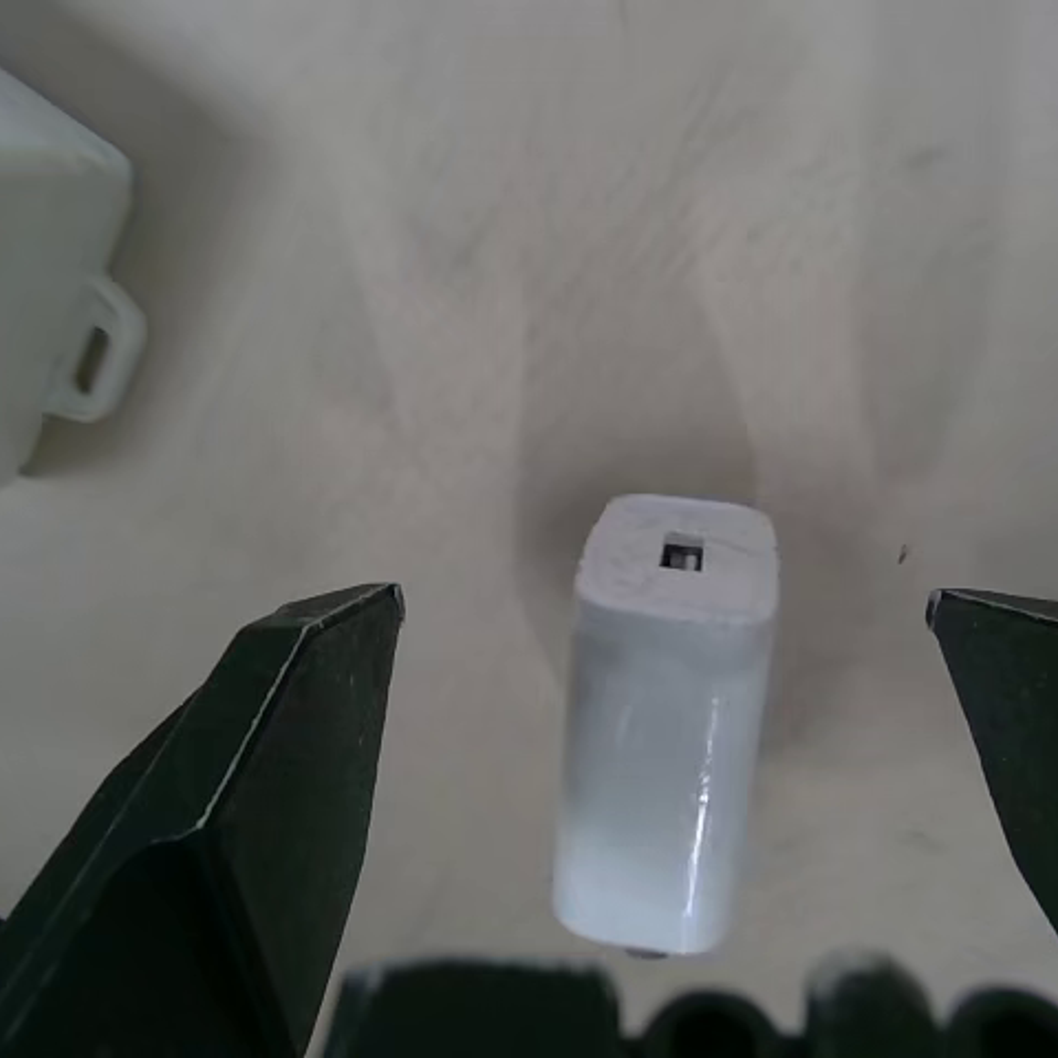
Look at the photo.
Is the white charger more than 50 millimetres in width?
no

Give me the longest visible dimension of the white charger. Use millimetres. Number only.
52

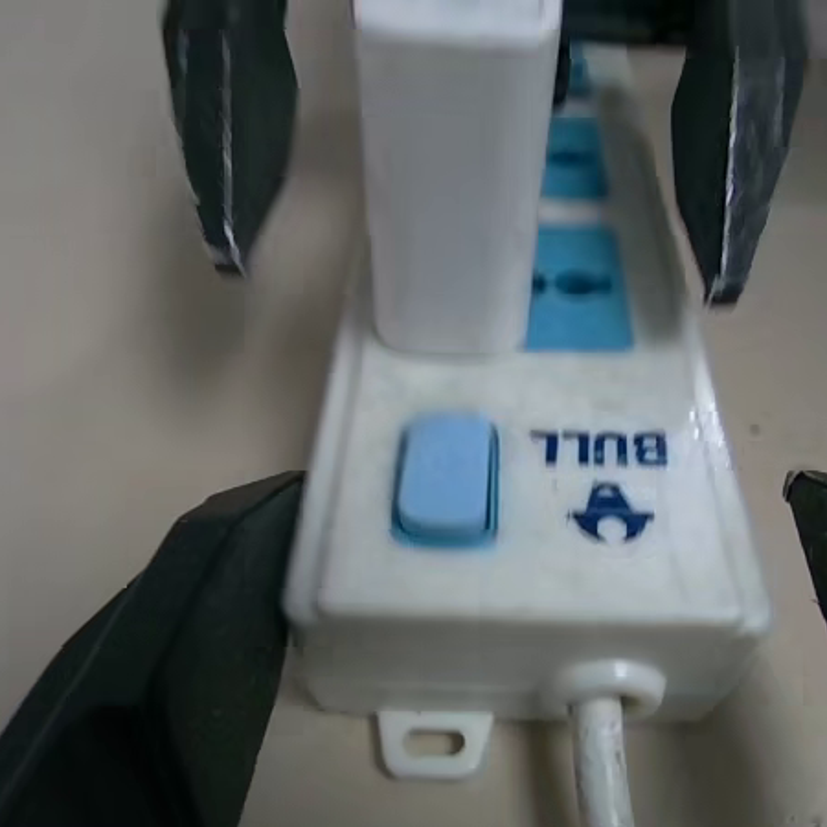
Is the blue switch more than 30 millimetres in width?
no

